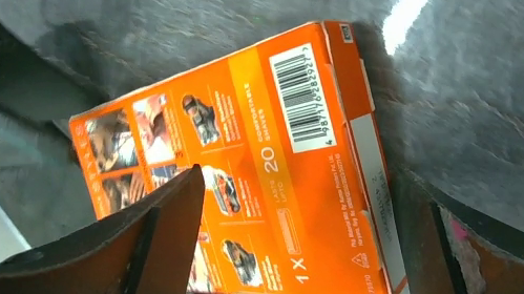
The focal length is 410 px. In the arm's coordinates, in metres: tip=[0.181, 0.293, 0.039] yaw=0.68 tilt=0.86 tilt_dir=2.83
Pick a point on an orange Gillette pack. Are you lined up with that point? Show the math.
Orange Gillette pack: pixel (274, 120)
Spot straight below the gripper: (296, 177)
Gap right in the picture ≈ -0.008 m
Gap up in the picture ≈ 0.021 m
Picture right, in the arm's axes = (cos(yaw), sin(yaw)) = (cos(0.68), sin(0.68)) = (0.778, 0.629)
Picture up, in the arm's axes = (-sin(yaw), cos(yaw)) = (-0.629, 0.778)
Move = gap right × picture right + gap up × picture up = -0.008 × (0.778, 0.629) + 0.021 × (-0.629, 0.778) = (-0.019, 0.011) m
New position = tip + move = (0.181, 0.293) + (-0.019, 0.011) = (0.162, 0.304) m
Length of the move = √((-0.019)² + 0.011²) = 0.022 m
Lined up (within 0.02 m)? 0.022 ≥ 0.02, so no
